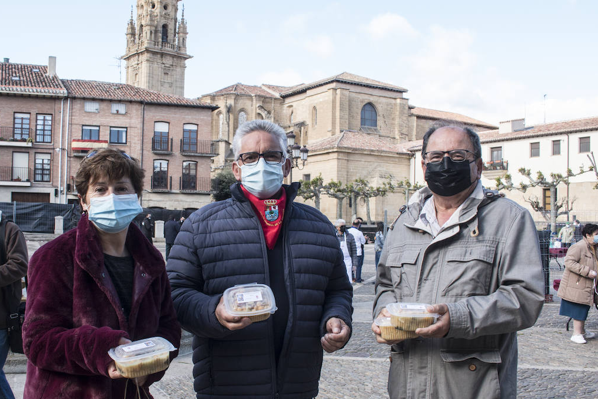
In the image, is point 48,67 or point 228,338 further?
point 48,67

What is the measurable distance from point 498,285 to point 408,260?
356mm

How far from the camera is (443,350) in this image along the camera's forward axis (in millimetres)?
2267

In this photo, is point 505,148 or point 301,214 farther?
point 505,148

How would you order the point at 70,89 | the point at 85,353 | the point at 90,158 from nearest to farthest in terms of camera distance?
the point at 85,353, the point at 90,158, the point at 70,89

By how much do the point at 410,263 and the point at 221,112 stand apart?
55846 millimetres

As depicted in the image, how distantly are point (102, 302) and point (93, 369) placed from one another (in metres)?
0.29

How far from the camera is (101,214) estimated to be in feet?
7.41

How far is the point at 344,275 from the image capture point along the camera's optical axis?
2.82 meters

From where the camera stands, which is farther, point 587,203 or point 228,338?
point 587,203

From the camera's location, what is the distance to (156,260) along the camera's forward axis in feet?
7.74

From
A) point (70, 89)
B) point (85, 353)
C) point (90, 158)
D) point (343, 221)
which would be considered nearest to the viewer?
point (85, 353)

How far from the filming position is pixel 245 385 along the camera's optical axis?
2416 mm

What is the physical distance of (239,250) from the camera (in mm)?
2513

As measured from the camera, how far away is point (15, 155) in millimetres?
39125

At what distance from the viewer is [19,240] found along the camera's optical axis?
4202mm

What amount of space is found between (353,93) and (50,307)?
54713 mm

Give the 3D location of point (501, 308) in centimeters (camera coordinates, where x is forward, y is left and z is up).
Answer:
(218, -73, -40)

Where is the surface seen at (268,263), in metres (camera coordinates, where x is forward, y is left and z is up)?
(2.57, 0.13, -0.28)

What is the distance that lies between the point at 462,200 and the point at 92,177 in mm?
1529

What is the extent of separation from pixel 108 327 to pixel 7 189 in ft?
136

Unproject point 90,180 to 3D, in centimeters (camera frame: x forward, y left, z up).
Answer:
(235, 85, 8)

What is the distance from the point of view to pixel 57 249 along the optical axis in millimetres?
2148
